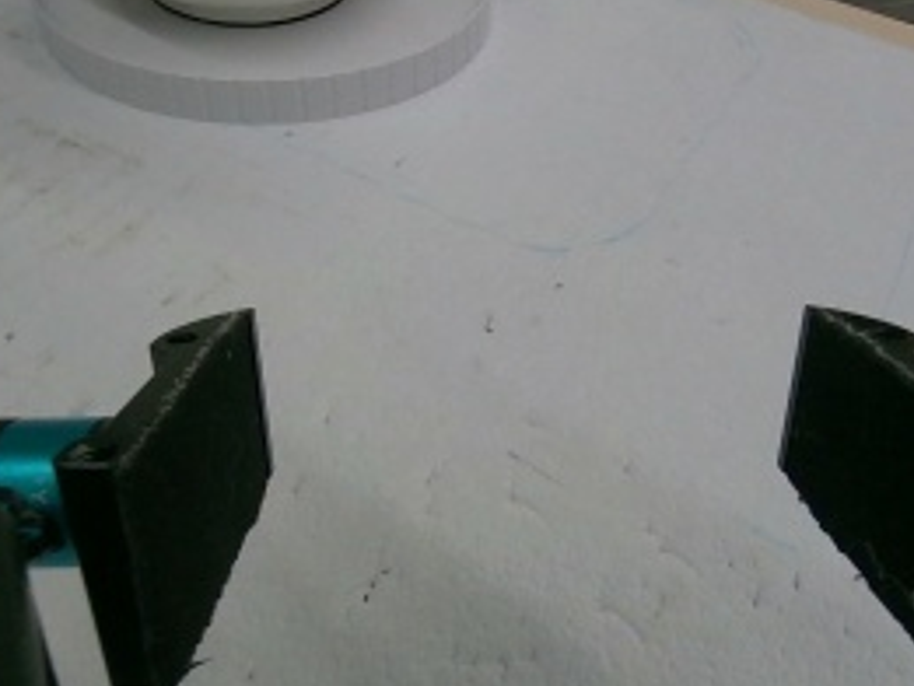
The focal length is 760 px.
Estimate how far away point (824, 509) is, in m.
0.103
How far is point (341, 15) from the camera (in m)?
0.265
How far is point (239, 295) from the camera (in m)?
0.196
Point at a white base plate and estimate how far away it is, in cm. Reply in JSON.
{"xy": [334, 64], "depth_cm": 24.5}
